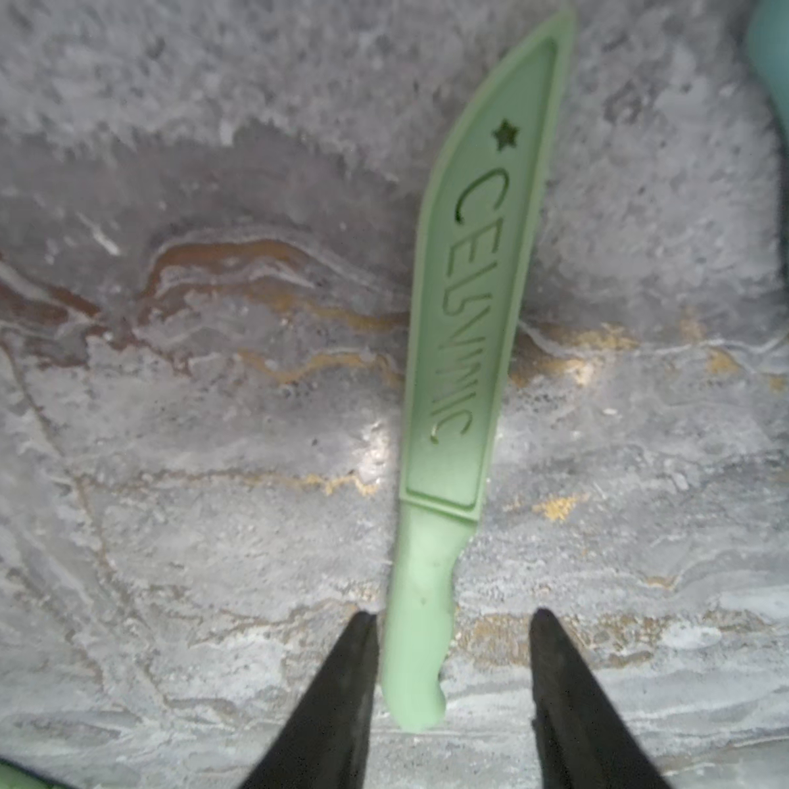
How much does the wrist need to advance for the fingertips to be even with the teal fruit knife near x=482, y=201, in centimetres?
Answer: 1.4 cm ahead.
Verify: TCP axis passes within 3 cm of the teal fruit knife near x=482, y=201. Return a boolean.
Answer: False
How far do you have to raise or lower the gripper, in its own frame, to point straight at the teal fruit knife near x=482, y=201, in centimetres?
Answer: Move 8.1 cm up.
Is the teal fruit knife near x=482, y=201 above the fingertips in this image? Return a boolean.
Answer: True.
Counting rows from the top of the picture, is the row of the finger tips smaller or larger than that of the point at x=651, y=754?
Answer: The row number is smaller for the finger tips.
